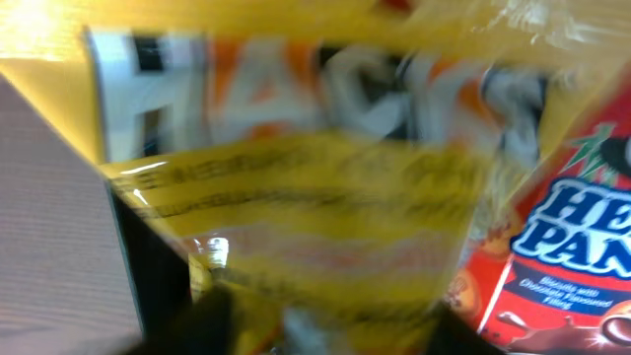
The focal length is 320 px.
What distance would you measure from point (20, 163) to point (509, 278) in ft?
0.828

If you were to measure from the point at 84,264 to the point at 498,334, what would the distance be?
249 millimetres

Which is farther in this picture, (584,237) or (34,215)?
(34,215)

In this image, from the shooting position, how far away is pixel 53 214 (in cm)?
20.1

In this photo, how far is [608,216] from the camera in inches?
3.32

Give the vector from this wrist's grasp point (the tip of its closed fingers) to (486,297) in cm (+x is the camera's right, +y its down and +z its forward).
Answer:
(5.6, 0.5, 0.8)

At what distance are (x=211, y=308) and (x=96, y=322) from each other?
0.804 feet

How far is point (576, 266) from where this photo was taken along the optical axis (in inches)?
3.61

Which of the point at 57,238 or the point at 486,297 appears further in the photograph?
the point at 57,238

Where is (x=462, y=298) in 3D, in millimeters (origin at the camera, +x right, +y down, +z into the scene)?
(48, 40, 106)

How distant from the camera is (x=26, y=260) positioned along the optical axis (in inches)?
8.65

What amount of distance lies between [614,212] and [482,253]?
0.034m

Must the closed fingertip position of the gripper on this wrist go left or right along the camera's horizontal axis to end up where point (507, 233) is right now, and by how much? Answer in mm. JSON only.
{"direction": "right", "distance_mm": 57}

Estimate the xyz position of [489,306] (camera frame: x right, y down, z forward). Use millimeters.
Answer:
(56, 42, 103)

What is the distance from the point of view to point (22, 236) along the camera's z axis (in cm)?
21.0

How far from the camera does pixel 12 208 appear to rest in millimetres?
200

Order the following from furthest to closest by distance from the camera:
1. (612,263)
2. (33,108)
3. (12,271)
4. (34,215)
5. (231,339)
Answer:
(12,271) > (34,215) > (33,108) > (612,263) > (231,339)

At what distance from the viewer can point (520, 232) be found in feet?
0.304

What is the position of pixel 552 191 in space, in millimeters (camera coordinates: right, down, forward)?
(63, 4, 85)

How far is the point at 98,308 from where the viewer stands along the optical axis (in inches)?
9.38

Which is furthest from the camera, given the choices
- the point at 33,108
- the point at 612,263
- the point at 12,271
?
the point at 12,271

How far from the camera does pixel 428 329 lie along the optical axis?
2.45 inches

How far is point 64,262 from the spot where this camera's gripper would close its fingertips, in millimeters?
215

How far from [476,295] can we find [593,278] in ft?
0.104

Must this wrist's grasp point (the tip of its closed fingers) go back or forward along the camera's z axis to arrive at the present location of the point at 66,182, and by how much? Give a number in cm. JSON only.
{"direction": "forward", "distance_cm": 9.4}

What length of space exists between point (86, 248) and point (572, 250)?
25.9cm

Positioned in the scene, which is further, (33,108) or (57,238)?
(57,238)
